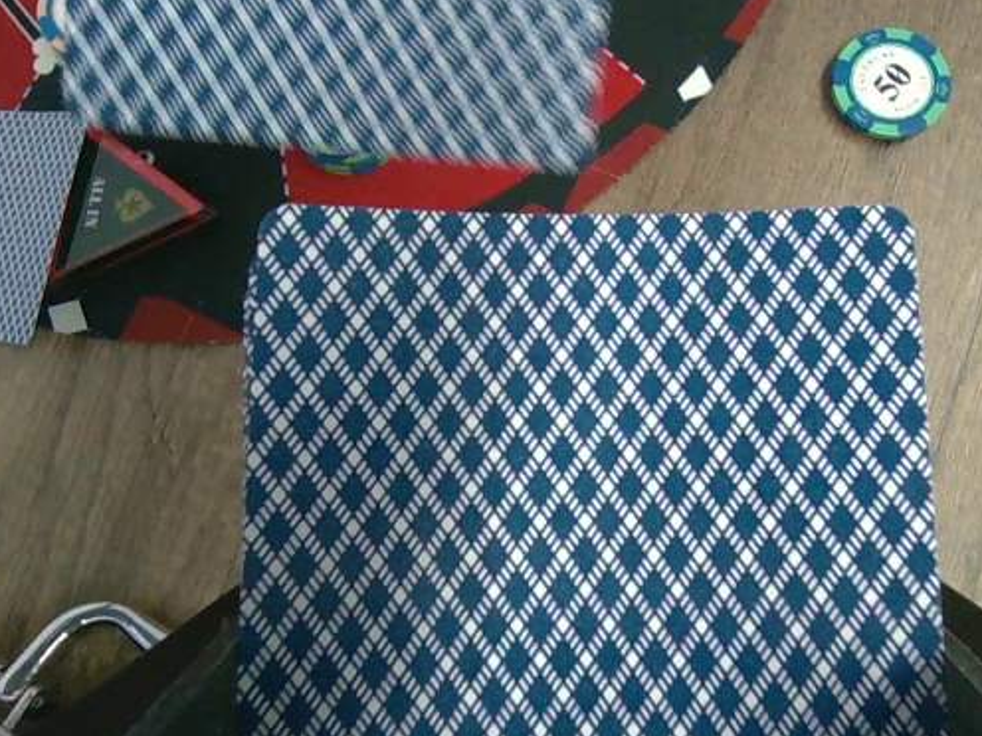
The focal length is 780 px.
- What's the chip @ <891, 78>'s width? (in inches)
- Probably around 1.6 in.
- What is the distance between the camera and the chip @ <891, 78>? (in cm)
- Roughly 26.5 cm.
